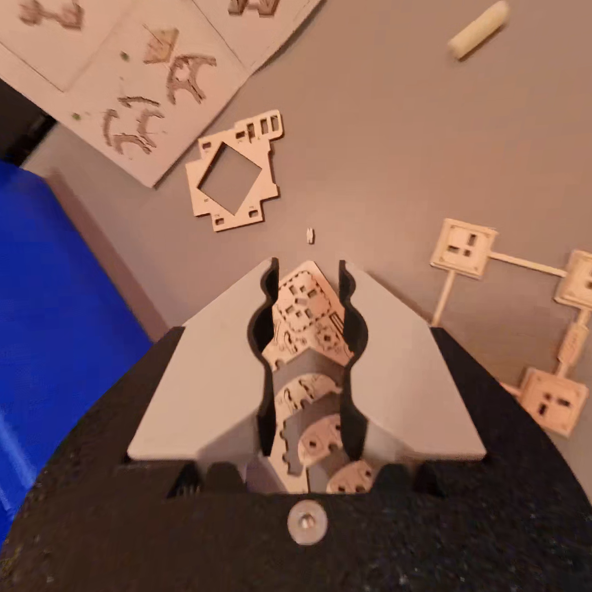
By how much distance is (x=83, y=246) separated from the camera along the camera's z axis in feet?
0.766

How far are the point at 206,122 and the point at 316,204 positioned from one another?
0.287 ft

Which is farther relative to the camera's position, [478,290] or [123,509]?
[478,290]

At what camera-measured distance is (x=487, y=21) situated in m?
0.153

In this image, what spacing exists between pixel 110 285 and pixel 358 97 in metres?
0.196

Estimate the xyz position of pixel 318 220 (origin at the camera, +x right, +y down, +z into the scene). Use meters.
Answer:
(0.013, -0.043, 0.188)

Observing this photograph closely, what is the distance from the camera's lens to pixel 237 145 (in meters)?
0.197

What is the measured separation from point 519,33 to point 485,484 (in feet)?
0.671

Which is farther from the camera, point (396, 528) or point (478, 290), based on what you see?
point (478, 290)

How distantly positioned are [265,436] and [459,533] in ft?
0.137

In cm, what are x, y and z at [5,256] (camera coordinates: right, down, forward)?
(-14.2, -1.9, 16.8)

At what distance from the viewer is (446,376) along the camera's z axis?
0.078 m

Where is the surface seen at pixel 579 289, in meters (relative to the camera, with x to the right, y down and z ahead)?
(0.130, -0.003, 0.144)

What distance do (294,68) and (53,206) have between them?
0.617 feet

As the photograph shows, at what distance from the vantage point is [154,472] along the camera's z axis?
0.201 feet

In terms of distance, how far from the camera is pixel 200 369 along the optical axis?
83 mm

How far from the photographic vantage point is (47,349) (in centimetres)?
15.0

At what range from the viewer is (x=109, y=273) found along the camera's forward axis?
0.767 feet

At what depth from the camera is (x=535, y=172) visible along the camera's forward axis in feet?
0.507

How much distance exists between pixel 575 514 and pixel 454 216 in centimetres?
14.2
